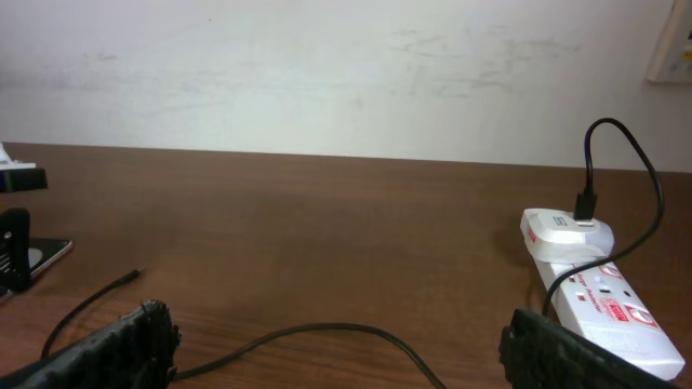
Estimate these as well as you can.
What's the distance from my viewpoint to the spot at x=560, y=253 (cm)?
About 32 centimeters from the camera.
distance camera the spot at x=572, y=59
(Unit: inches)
20 inches from the camera.
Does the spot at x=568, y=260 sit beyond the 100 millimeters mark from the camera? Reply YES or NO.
YES
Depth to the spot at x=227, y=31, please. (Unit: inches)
Close to 22 inches.
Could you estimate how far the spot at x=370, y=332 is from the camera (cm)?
It's about 30 centimeters away.
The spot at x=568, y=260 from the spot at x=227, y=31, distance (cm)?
Best guess: 56 centimeters.
